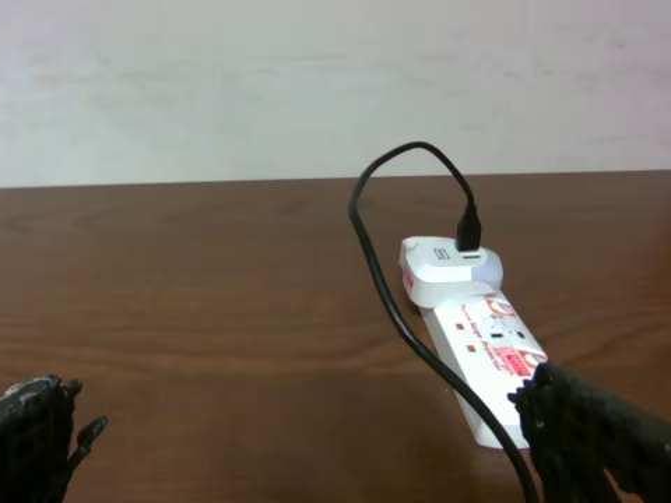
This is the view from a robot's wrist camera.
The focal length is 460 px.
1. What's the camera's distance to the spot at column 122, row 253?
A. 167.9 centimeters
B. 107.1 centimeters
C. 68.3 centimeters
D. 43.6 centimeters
D
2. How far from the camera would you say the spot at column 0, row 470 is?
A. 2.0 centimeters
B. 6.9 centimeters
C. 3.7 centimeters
B
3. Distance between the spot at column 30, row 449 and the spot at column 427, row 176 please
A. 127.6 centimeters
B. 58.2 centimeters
B
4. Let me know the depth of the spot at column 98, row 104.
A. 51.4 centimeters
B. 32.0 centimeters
A
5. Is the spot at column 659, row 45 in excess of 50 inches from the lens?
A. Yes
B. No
B
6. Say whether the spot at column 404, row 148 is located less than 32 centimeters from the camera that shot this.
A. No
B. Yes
A
